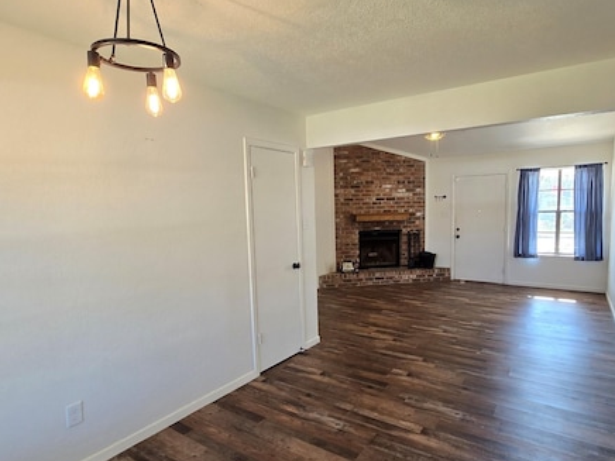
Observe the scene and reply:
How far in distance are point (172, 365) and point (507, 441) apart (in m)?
2.23

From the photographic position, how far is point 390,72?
2.58 metres

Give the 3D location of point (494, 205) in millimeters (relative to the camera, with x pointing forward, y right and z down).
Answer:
(6761, 3447, -450)

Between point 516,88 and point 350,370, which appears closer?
point 516,88

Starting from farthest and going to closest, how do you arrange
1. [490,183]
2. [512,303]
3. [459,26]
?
[490,183] > [512,303] > [459,26]

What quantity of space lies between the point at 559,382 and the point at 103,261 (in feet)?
11.2

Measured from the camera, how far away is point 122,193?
240cm

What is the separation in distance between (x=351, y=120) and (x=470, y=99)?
3.49 feet

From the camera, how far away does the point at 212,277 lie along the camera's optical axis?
2.94 m

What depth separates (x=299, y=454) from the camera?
220 centimetres

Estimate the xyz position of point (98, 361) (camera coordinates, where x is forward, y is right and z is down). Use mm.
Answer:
(2280, -1202, 771)

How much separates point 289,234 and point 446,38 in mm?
2135

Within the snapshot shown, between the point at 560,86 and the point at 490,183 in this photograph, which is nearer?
the point at 560,86

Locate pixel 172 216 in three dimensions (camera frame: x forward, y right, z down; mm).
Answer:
(2668, -891, -84)

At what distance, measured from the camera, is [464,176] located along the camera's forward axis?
23.2ft

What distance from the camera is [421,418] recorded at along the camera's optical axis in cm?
249

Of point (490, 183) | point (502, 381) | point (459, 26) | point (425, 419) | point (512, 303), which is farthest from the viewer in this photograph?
point (490, 183)

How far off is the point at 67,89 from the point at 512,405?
3418 millimetres

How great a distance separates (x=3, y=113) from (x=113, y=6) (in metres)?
0.74

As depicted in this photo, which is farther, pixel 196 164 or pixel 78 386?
pixel 196 164

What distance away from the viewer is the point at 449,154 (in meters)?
6.97

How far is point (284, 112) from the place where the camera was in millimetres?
3582

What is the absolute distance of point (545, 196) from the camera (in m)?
6.27
